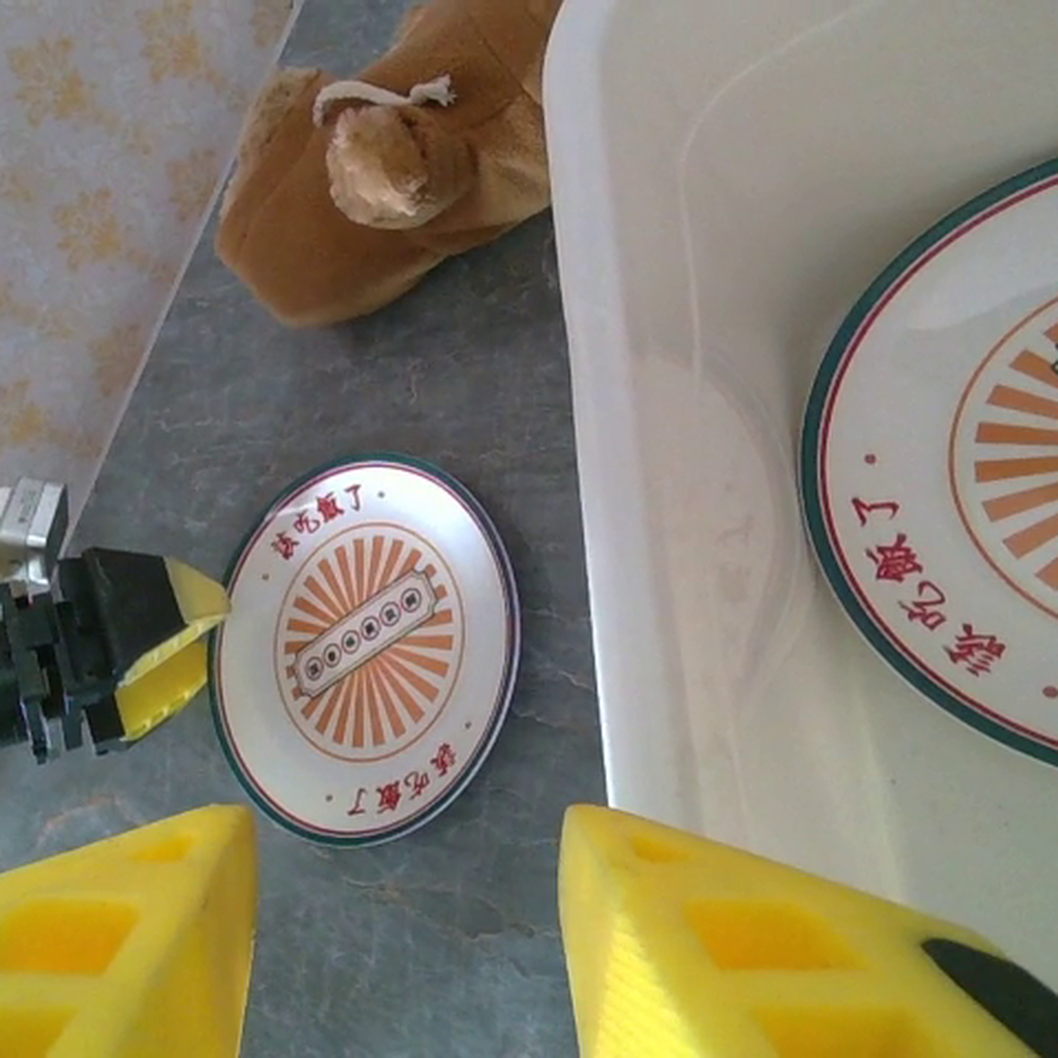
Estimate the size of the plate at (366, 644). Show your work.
True span ≈ 17.6 cm
Opposite edges: (365, 459), (365, 843)
Apparent span = 843 − 459 = 384 px
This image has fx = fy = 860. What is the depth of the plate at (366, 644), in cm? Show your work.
Depth = focal length × true span ÷ apparent span = 860 × 17.6 ÷ 384 = 39.4 cm
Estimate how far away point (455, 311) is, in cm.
42.8
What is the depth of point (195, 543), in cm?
50.1
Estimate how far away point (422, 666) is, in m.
0.385
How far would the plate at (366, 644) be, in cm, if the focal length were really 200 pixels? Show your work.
Depth = focal length × true span ÷ apparent span = 200 × 17.6 ÷ 384 = 9.2 cm
